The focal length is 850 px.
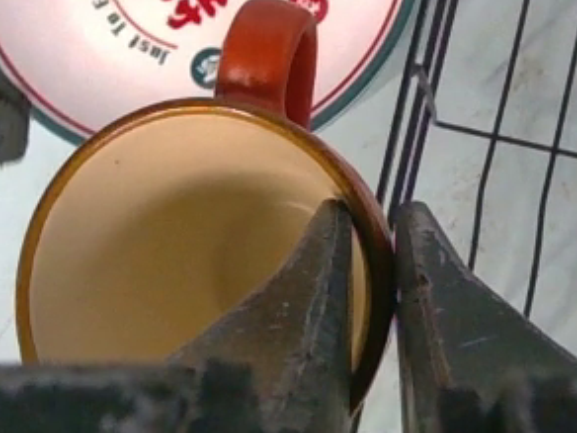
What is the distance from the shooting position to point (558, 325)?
36.7 cm

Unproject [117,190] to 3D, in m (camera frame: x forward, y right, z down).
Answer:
(0.155, -0.030, -0.005)

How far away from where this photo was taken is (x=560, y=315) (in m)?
0.367

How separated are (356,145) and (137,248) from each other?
9.15 inches

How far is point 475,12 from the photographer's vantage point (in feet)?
1.228

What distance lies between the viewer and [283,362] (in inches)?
3.26

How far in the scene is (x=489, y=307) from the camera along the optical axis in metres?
0.096

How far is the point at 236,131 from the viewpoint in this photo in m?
0.147

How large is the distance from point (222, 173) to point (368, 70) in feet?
0.670

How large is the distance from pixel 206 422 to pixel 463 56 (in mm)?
353

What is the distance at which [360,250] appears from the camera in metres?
0.139

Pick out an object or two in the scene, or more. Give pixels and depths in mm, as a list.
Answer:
- cup (184, 236): 160 mm

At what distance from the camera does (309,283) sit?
106 mm

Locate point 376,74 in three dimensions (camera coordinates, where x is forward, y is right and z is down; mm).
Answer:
(345, 37, -59)
